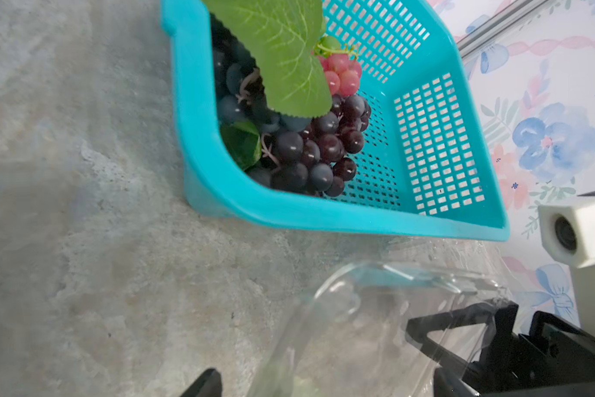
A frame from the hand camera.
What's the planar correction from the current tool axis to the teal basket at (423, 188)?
12.2 centimeters to the right, then 5.4 centimeters down
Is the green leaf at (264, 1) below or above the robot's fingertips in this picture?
above
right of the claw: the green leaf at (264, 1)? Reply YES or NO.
NO
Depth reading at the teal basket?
37.6 centimeters
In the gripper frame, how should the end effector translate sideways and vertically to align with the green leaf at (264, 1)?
2.7 centimeters to the left, then 10.7 centimeters up
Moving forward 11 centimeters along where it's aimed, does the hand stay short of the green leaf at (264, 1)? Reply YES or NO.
NO
